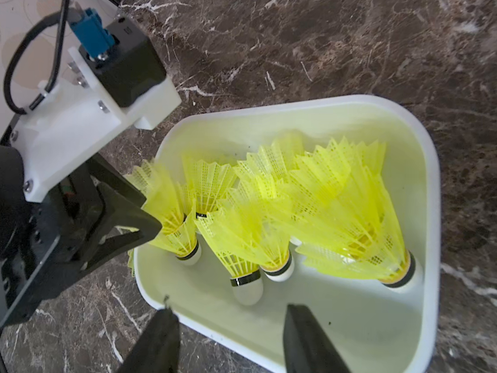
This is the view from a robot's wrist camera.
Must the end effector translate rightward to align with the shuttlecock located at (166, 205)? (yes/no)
no
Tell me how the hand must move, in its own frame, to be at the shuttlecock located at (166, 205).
6.4 cm to the left, 8.3 cm down and 17.0 cm forward
